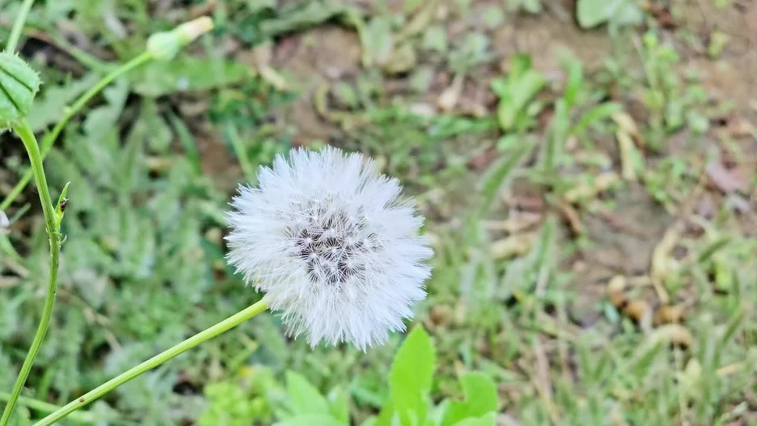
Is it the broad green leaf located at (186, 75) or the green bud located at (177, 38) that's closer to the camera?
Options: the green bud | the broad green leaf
the green bud

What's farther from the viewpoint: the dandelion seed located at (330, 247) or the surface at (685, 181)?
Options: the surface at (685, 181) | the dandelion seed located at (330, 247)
the surface at (685, 181)

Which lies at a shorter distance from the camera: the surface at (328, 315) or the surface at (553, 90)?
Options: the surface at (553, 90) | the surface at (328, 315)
the surface at (328, 315)

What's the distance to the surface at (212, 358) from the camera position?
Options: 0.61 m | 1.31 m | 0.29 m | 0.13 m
0.29 m

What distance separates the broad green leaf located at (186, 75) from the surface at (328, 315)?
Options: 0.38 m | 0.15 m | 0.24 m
0.15 m

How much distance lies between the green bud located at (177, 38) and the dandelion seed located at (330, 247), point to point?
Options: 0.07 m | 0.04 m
0.07 m

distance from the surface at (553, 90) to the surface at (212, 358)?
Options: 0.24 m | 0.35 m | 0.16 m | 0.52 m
0.16 m

